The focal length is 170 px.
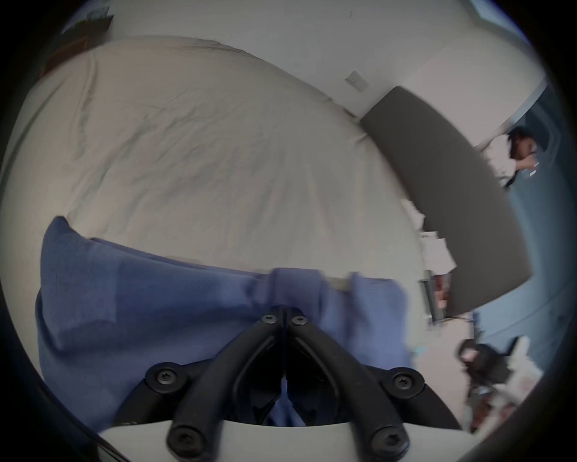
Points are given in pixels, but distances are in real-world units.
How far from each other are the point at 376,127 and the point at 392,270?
115.6 cm

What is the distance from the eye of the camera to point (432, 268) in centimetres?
53.9

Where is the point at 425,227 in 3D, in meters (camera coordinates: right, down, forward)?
(0.664, -0.023, 0.663)

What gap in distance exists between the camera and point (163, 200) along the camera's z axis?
11.9 cm

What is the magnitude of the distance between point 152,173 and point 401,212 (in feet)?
2.264

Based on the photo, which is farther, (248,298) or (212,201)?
(212,201)

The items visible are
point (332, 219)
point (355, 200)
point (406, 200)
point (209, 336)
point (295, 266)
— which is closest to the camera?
point (209, 336)

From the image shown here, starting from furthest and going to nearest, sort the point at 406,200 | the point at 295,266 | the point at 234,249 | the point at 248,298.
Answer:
the point at 406,200 → the point at 295,266 → the point at 234,249 → the point at 248,298

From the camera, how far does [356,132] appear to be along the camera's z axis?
0.748 metres

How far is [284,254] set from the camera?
17.1 cm

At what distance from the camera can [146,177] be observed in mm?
115

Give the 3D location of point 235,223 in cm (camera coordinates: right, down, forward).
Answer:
(-4.9, -0.7, 15.3)

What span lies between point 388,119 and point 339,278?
127.6 cm

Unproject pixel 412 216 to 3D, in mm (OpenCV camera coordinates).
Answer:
(583, -73, 667)

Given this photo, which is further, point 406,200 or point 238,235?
point 406,200

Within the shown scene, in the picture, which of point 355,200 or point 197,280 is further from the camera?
point 355,200

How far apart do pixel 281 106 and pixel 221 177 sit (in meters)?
0.321

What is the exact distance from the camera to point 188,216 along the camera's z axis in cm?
12.8

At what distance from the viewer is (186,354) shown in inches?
3.11

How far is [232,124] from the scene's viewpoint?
21.3cm

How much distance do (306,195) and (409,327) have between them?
0.358 meters

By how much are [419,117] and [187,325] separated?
1.307 metres

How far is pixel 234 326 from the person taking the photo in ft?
0.351
